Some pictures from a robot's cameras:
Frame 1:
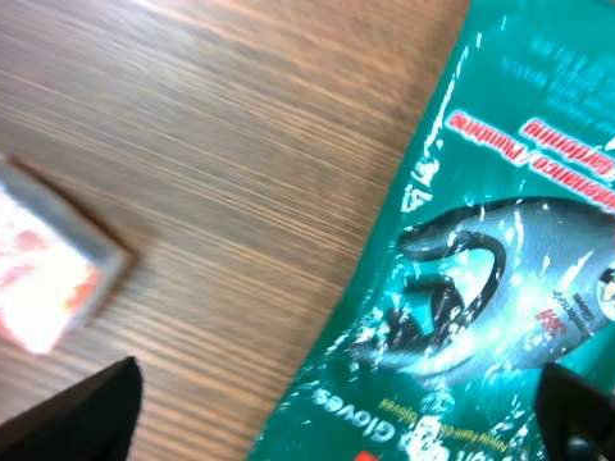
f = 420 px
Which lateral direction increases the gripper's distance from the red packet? right
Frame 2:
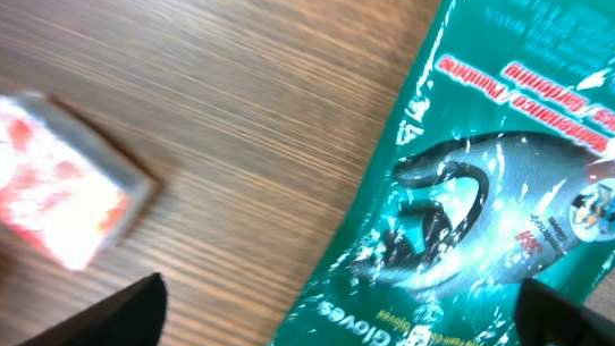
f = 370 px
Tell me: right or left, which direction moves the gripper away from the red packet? right
